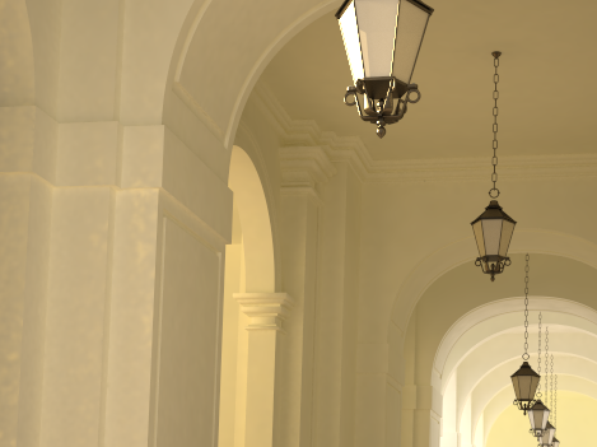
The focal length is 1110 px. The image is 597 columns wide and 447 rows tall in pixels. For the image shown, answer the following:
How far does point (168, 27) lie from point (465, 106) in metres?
6.82

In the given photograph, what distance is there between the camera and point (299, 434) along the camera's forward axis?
13869mm

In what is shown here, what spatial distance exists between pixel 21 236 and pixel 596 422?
3586cm

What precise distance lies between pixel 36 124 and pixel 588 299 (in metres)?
14.0

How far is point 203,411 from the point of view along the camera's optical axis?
8283 millimetres

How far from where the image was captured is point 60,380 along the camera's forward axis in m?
7.41

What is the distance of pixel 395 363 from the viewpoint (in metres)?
16.1

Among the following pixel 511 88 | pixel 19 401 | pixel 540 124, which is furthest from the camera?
pixel 540 124

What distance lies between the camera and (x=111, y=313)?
24.8 ft

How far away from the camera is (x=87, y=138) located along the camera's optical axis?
7.78 metres

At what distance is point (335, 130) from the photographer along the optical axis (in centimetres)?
1521

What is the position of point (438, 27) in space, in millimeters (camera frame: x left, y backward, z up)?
(-1479, -12144, 2009)

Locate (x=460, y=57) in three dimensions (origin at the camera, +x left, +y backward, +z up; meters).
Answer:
(-1.81, -12.83, 1.81)

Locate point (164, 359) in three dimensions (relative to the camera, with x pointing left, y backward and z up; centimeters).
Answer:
(91, -762, -92)

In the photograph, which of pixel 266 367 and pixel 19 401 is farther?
pixel 266 367

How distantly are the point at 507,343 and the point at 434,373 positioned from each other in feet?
29.4

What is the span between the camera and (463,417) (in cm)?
3216

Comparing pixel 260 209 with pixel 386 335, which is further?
pixel 386 335

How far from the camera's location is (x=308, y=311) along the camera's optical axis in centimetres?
1455

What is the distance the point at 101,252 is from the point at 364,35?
2699 mm

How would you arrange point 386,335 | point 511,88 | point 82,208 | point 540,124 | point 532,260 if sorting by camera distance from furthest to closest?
point 532,260 → point 386,335 → point 540,124 → point 511,88 → point 82,208

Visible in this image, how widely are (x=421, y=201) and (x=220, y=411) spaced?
6.79m

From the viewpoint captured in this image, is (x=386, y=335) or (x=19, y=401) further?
(x=386, y=335)
